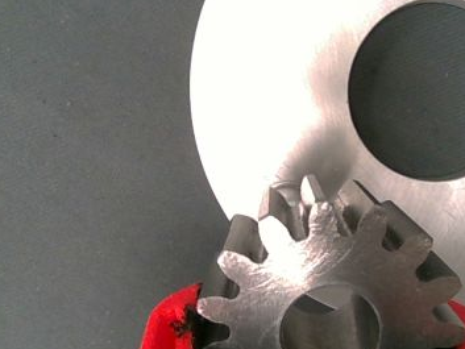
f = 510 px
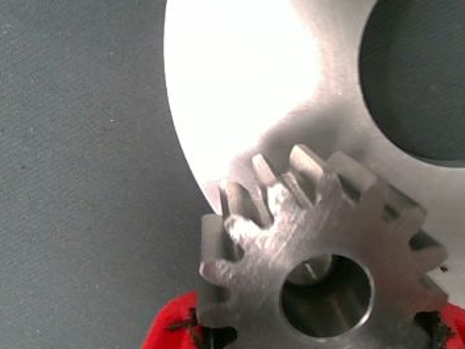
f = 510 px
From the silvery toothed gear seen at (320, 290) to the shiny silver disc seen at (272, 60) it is 2.0 inches.
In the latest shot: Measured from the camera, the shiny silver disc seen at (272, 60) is 4.3 inches away.
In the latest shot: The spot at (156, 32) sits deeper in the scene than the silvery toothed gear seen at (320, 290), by 1.1 inches.
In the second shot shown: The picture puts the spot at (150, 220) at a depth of 5.1 inches.
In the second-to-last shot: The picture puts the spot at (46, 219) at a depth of 5.9 inches.
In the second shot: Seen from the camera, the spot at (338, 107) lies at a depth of 4.5 inches.
